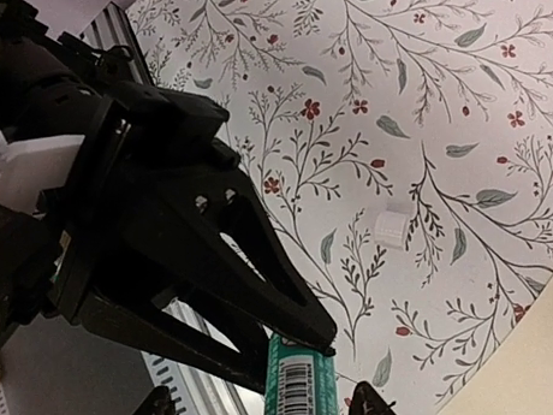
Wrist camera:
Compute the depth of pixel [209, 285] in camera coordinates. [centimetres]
12.3
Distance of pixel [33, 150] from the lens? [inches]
4.1
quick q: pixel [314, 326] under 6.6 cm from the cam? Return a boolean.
false
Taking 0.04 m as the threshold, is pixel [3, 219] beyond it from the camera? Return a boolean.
true
